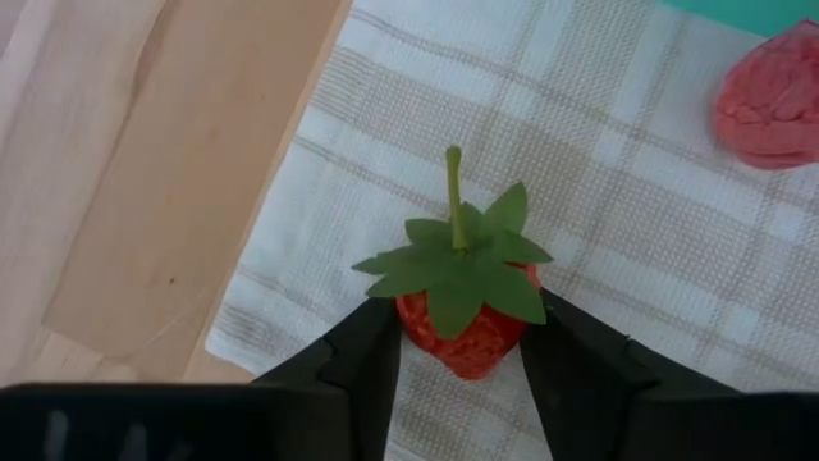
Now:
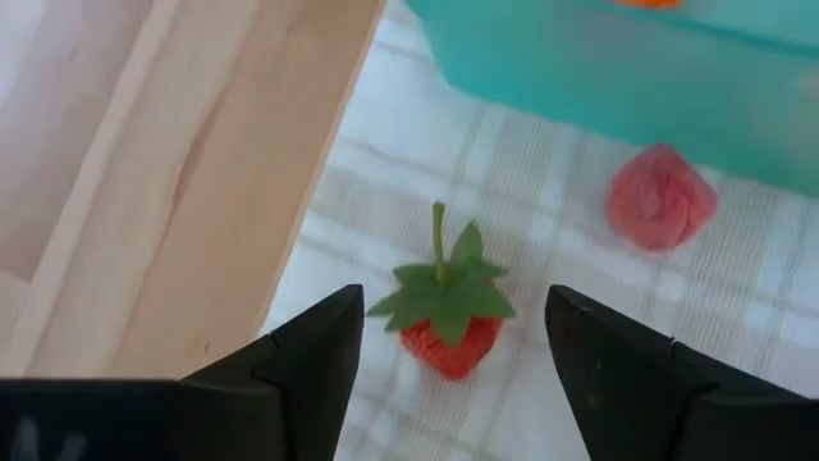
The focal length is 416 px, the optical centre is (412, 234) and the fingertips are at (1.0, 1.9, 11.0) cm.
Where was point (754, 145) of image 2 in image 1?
out of view
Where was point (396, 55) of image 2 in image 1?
out of view
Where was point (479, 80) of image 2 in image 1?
out of view
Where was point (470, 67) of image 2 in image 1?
out of view
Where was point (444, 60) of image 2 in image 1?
out of view
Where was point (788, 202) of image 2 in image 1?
out of view
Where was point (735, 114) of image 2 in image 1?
out of view
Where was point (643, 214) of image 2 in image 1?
[770, 117]
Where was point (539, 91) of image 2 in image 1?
out of view
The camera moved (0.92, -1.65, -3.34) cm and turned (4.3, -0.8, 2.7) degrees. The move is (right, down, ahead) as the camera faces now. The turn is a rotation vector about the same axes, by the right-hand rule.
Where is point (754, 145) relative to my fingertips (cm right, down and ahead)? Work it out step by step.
Same point in image 1: out of view, so can't triangulate
Depth by eye ≈ 11.1 cm
Right of the camera = (x − centre x) × depth / focal length = (754 − 412) × 11.1 / 416 = 9.1 cm
Down from the camera = (y − centre y) × depth / focal length = (145 − 234) × 11.1 / 416 = -2.4 cm
Offset = (right, down, depth) − fingertips = (9.1, -2.4, 11.1) − (1.0, 1.9, 11.0) = (8.1, -4.3, 0.1) cm
Between the fingers? no
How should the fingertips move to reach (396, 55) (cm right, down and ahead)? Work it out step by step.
Same point in image 1: out of view, so can't triangulate
Depth by eye ≈ 15.5 cm
Right of the camera = (x − centre x) × depth / focal length = (396 − 412) × 15.5 / 416 = -0.6 cm
Down from the camera = (y − centre y) × depth / focal length = (55 − 234) × 15.5 / 416 = -6.7 cm
Offset = (right, down, depth) − fingertips = (-0.6, -6.7, 15.5) − (1.0, 1.9, 11.0) = (-1.6, -8.6, 4.5) cm
Between the fingers? no
